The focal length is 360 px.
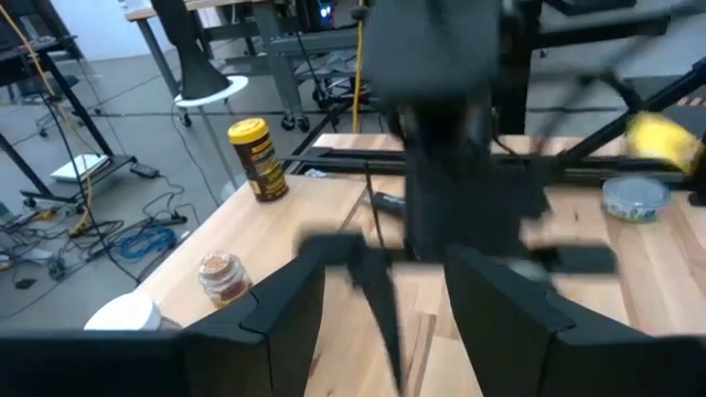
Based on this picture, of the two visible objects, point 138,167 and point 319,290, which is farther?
point 138,167

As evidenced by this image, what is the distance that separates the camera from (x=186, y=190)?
7.838 ft

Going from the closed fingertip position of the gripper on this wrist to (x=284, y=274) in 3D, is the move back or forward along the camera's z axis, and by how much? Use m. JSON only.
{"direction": "back", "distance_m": 0.025}

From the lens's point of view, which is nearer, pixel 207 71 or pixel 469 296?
pixel 469 296

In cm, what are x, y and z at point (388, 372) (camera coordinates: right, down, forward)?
(4.0, 20.7, 43.3)

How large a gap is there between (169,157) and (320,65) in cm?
141.7

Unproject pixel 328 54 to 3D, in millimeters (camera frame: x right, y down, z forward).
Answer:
(-199, -1064, 2565)

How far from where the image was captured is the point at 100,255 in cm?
197.1

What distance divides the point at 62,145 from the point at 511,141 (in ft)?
12.620

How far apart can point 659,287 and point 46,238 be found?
2883mm

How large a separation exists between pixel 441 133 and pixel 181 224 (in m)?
2.162

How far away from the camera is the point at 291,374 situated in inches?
2.82

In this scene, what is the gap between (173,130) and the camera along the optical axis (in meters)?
3.286

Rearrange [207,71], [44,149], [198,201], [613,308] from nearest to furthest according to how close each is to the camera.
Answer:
[613,308], [207,71], [198,201], [44,149]

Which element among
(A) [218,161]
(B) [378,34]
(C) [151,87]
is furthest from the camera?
(C) [151,87]

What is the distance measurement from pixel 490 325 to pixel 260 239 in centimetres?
39.2

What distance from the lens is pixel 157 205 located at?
89.91 inches

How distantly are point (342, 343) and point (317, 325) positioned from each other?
0.412 m

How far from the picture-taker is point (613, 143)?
72.8cm

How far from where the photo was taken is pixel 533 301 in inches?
2.73

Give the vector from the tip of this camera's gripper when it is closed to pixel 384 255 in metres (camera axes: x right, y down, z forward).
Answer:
(0.007, 0.013, 0.109)

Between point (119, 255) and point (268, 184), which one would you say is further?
point (119, 255)

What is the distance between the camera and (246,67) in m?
3.494

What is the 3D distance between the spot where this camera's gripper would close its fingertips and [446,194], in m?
0.098

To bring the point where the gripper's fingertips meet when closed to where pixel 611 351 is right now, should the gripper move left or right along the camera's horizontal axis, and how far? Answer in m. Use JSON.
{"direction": "right", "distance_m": 0.023}

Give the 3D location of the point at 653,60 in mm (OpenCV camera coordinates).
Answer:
(2270, -1086, 2697)

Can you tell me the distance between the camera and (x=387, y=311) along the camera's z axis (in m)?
0.212
